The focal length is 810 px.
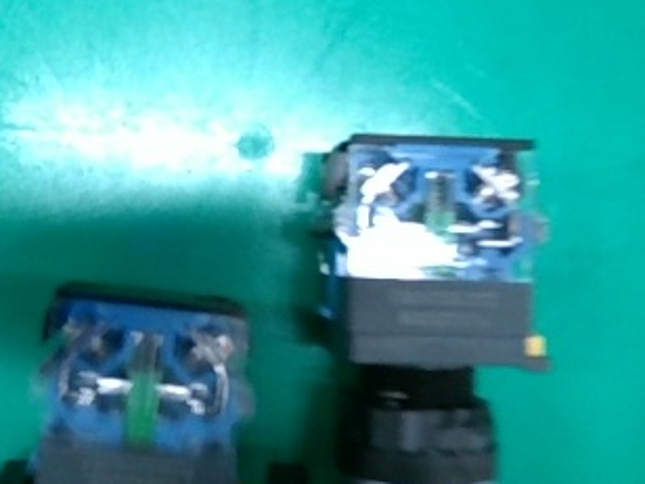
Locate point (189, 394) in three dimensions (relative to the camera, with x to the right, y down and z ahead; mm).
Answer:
(-22, 25, 134)

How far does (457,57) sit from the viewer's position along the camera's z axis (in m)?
0.173

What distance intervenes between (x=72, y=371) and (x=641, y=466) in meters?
0.125

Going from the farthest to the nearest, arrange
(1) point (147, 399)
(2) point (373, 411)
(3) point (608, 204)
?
(3) point (608, 204) > (2) point (373, 411) > (1) point (147, 399)

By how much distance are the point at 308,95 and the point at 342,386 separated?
0.060 m

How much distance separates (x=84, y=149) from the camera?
0.526ft

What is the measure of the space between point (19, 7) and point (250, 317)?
7.9 cm

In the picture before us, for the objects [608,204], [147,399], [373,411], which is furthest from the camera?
[608,204]

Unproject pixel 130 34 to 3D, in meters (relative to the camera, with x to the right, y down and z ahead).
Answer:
(-0.039, -0.042, 0.161)

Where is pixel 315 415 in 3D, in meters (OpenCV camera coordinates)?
(-0.002, 0.036, 0.172)

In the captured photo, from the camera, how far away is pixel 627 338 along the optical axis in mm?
183

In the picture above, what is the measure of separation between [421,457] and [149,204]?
0.071 m

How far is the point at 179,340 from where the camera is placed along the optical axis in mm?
135

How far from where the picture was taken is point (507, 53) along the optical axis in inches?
6.90

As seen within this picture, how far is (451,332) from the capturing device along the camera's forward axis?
0.482 feet

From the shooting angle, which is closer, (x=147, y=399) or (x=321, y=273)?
(x=147, y=399)

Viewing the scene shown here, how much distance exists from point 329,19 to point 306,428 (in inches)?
3.35

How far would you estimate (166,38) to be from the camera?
16.2 cm

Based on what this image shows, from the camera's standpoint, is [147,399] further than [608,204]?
No

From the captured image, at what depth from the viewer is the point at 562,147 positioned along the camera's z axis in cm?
17.8

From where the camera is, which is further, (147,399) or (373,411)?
(373,411)

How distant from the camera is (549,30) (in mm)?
177

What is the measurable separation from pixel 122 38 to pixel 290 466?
91 millimetres
